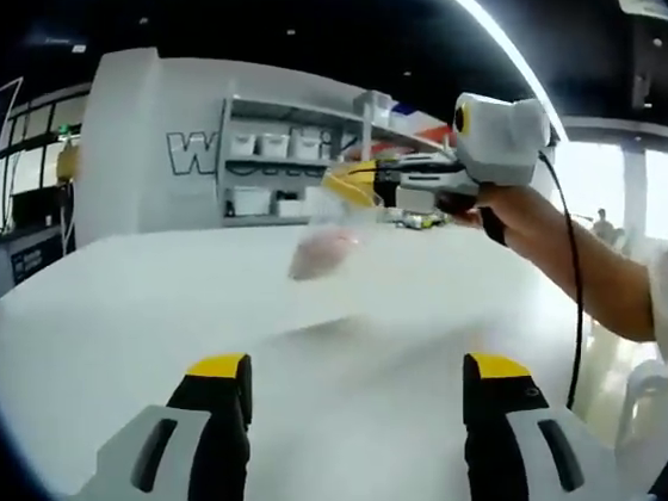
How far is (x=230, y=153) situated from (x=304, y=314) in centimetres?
220.6

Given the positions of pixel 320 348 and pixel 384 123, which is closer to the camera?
pixel 320 348

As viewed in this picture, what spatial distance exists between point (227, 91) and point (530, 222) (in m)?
3.10

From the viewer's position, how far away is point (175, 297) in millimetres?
303

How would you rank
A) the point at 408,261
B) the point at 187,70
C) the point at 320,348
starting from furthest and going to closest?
the point at 187,70
the point at 408,261
the point at 320,348

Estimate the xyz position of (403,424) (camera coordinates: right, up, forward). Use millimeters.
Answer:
(41, -109, 127)

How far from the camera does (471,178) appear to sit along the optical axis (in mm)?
176

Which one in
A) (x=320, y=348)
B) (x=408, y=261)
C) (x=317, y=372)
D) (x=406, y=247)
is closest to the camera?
(x=317, y=372)

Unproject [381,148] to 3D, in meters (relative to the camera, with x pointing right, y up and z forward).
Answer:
(0.713, 1.589, 3.677)

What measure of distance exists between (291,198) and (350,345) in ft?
9.43

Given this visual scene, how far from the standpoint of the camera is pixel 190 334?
0.22 metres

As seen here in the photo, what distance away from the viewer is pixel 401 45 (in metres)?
2.27

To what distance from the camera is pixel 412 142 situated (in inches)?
137.76

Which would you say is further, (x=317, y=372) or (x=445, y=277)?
(x=445, y=277)

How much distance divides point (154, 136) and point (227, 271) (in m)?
2.56

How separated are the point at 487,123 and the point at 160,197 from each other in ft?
5.16

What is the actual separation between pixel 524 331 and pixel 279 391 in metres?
0.26

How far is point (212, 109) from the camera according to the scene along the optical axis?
225.1 centimetres

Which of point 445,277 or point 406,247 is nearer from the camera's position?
point 445,277

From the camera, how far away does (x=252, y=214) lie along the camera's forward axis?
7.897 feet

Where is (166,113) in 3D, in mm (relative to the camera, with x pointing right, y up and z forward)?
(-1816, 1412, 1957)

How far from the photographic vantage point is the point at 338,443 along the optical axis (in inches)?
4.51

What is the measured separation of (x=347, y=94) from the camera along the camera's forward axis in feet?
10.36
